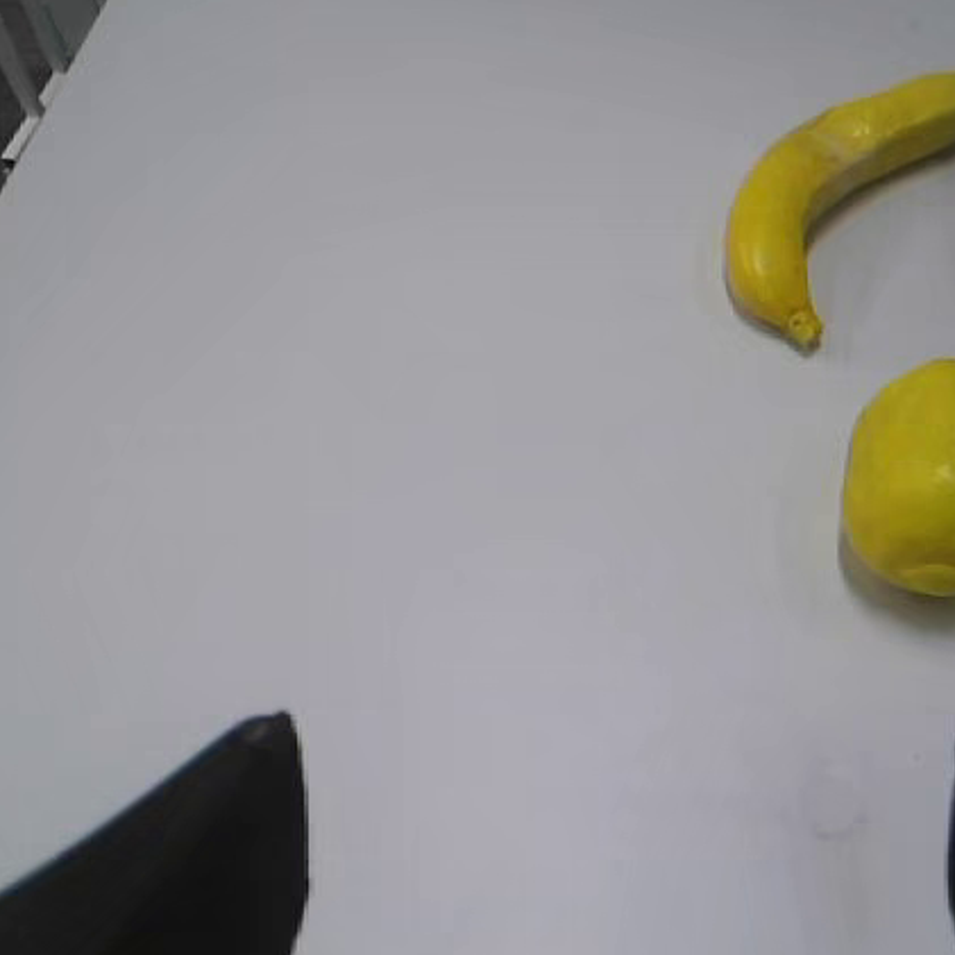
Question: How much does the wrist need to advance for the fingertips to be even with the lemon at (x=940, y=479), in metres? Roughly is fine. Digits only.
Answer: 0.24

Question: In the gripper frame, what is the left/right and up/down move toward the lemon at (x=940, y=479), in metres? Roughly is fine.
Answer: 0.10 to the right and 0.05 down

